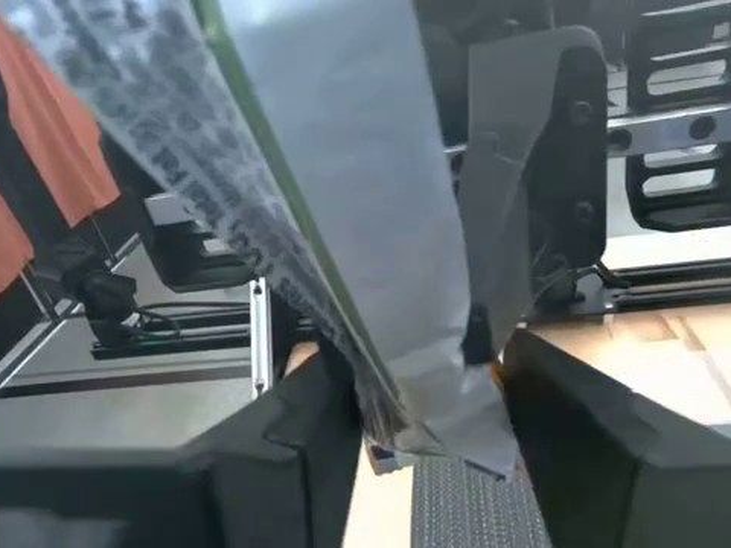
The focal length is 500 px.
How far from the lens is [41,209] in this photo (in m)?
0.55

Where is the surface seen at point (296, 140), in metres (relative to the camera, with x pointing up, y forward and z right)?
(0.017, 0.063, -0.009)

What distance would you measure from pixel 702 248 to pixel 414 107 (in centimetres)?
76.3

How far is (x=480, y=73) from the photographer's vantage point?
0.12 m

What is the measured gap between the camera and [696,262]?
2.090 ft

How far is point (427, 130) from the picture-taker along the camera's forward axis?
6.6 centimetres

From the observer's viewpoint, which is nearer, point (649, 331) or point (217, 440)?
point (217, 440)

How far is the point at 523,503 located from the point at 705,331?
1.050ft

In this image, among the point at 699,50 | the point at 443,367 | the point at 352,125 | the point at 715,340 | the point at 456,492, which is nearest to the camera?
the point at 352,125

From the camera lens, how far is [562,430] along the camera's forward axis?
3.12 inches

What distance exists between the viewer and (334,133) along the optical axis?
6.3 cm

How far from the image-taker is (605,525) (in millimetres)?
67

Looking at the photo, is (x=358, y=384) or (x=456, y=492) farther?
(x=456, y=492)

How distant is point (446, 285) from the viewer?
0.08 m

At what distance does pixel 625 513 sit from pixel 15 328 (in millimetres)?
2841

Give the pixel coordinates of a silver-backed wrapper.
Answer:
[349, 213]

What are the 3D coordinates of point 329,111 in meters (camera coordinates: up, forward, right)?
(0.020, 0.062, -0.004)

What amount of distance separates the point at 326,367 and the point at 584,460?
4.3 cm
